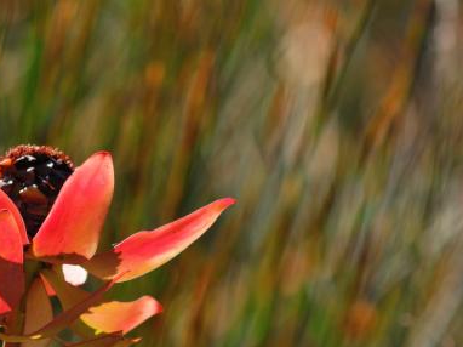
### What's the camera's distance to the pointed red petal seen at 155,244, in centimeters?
60.6 cm

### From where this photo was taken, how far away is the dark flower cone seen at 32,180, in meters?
0.636 m

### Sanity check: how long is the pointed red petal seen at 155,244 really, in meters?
0.050 m

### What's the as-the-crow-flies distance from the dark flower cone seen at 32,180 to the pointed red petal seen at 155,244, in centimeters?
5.4 cm

